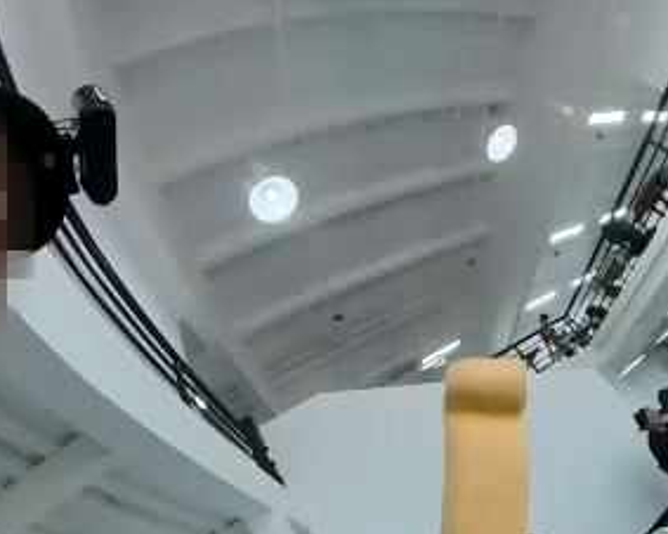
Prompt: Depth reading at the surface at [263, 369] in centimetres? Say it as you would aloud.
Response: Six hundred twenty-eight centimetres.

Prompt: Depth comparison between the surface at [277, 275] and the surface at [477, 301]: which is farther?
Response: The surface at [477, 301].

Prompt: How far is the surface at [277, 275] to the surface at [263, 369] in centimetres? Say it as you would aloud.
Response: One hundred seventy-eight centimetres.

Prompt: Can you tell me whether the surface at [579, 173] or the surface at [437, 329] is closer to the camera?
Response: The surface at [579, 173].

